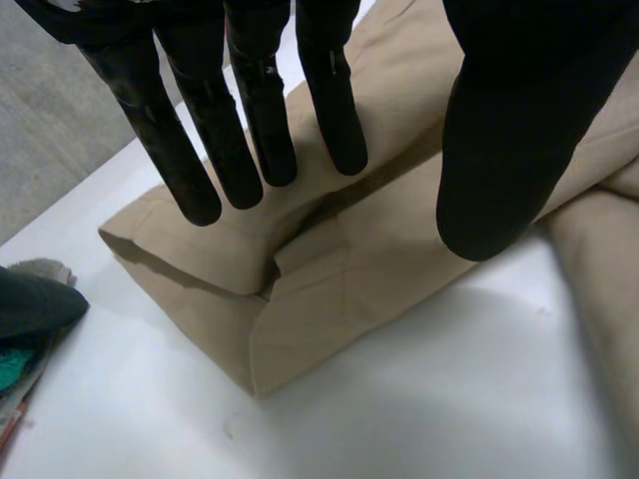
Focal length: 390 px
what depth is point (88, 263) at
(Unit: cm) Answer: 30.5 cm.
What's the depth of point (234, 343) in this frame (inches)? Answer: 6.7 in.
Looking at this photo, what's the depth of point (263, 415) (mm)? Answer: 141 mm.
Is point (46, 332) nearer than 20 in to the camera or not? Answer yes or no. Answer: Yes.
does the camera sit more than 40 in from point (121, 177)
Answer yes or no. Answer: No.
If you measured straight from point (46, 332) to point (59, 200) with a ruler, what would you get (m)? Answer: 0.391 m.
